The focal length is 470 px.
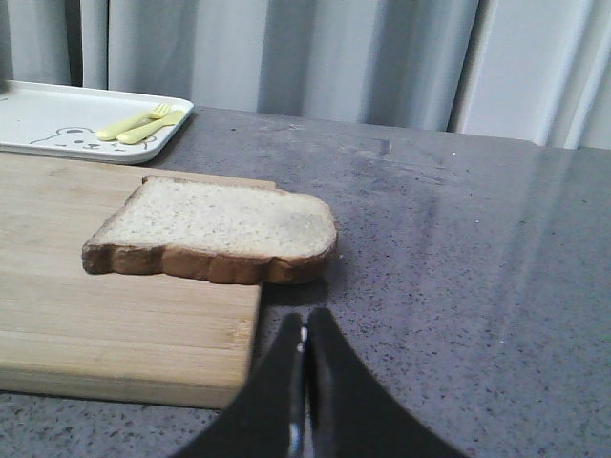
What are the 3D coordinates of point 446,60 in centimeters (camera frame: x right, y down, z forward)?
(22.0, -24.1, 72.4)

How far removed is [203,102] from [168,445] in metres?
0.65

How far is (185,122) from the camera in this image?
0.62 meters

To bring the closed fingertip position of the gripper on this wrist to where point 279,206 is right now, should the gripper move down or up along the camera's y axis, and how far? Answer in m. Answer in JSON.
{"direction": "up", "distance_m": 0.040}

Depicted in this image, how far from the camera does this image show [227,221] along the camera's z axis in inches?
11.60

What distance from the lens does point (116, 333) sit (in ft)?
0.71

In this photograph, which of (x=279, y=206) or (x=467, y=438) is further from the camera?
(x=279, y=206)

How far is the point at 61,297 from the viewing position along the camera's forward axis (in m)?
0.23

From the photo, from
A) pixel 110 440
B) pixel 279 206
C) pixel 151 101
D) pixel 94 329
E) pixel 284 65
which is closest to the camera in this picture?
pixel 110 440

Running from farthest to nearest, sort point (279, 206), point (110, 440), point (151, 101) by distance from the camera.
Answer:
point (151, 101), point (279, 206), point (110, 440)

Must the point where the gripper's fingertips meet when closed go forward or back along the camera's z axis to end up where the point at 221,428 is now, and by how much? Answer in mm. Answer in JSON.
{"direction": "back", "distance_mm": 49}

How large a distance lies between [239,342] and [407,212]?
0.25m

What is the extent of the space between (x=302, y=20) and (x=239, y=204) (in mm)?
487

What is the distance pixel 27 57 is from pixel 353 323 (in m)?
0.68

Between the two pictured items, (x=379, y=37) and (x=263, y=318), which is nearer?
(x=263, y=318)

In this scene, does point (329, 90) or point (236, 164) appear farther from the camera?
point (329, 90)

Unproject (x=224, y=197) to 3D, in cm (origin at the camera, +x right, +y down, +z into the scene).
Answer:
(-5.4, -1.5, 32.9)

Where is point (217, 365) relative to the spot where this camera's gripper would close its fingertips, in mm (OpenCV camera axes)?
(-40, 32, 87)

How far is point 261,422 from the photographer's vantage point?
0.07m

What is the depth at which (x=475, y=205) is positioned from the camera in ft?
1.51

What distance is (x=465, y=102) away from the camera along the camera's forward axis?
0.73m

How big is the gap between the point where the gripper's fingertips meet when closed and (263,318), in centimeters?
15.3

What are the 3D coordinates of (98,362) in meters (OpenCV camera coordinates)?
(-0.085, 0.060, 0.198)

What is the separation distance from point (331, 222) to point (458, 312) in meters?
0.10

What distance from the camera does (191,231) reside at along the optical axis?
278 mm

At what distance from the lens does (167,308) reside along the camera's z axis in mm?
236

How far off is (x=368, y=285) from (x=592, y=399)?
132 millimetres
